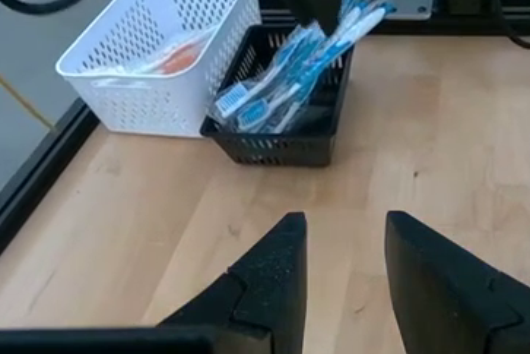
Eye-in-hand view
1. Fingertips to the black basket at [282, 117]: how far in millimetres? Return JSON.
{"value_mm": 296}
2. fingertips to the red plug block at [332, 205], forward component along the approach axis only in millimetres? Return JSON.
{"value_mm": null}
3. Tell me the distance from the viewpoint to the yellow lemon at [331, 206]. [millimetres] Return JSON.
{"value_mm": null}
